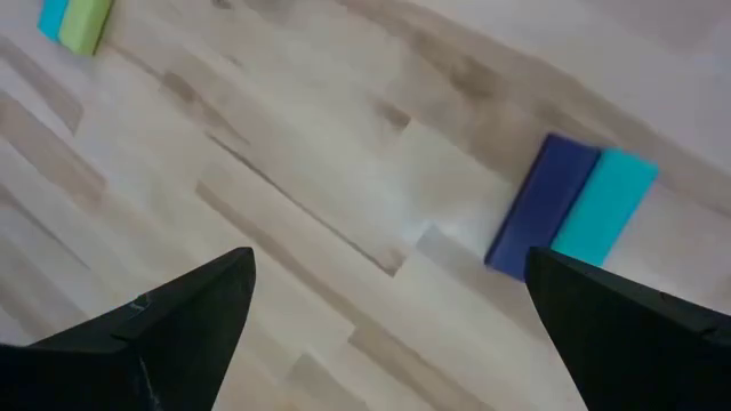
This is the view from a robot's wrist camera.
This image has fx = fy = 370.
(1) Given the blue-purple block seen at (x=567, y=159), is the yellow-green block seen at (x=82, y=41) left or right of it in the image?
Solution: Left.
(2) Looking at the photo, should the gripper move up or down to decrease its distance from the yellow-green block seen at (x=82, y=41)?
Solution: Up.
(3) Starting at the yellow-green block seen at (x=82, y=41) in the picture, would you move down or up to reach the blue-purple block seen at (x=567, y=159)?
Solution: Down.
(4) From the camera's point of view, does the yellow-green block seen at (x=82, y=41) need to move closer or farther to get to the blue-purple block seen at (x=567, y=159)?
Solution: Closer.
